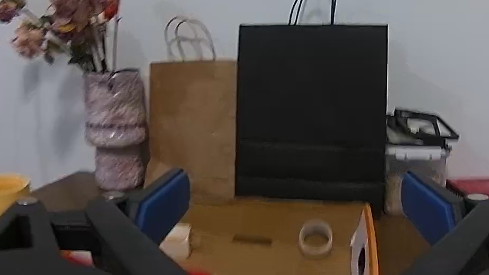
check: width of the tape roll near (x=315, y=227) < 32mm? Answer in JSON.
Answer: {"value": false}
